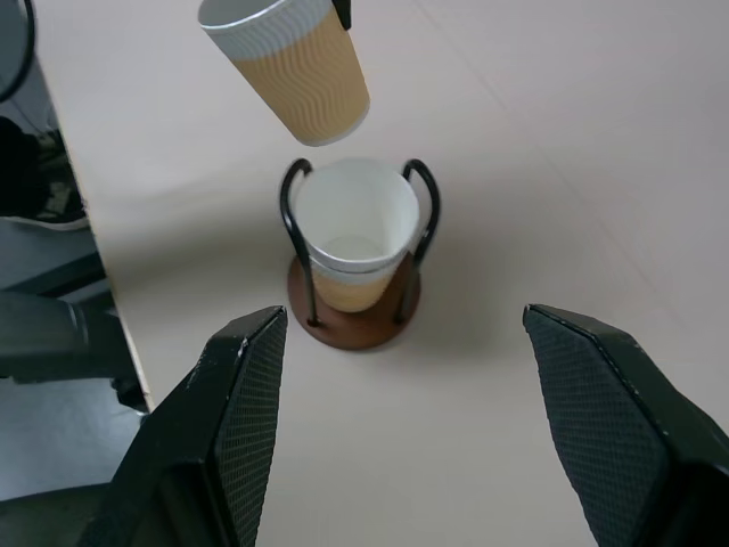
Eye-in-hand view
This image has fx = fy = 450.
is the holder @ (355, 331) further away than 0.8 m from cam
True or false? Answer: False
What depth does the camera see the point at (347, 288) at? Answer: Approximately 0.286 m
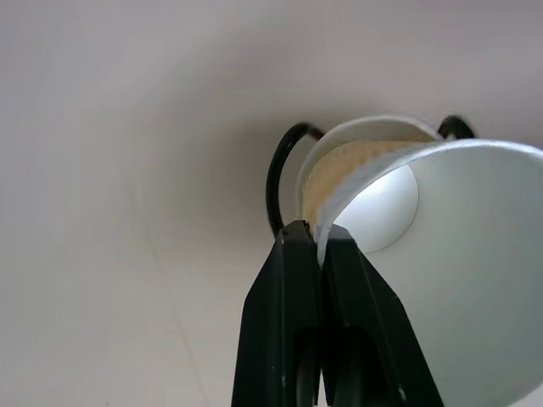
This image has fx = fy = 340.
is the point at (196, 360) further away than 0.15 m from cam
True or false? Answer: True
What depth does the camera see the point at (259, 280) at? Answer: Approximately 0.068 m
